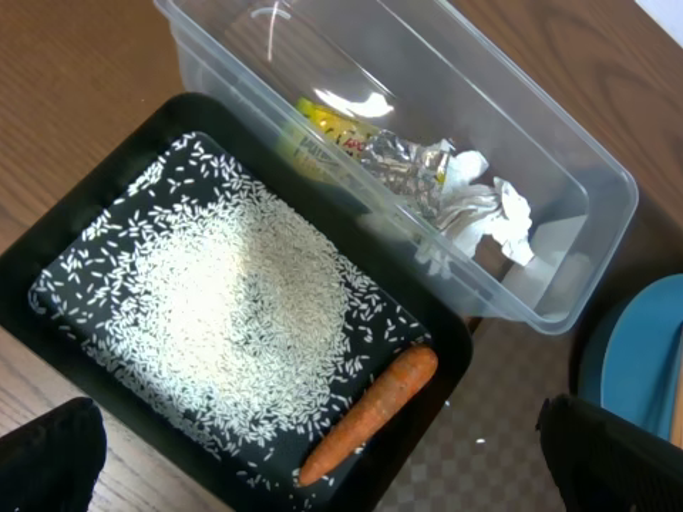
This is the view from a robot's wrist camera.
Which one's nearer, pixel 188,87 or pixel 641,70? Pixel 188,87 is closer.
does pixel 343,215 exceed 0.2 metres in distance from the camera Yes
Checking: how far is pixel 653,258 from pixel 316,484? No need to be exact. The distance is about 0.37 metres.
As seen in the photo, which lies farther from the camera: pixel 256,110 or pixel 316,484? Pixel 316,484 is farther.
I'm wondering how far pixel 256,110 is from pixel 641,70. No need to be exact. Roughly 0.42 metres.
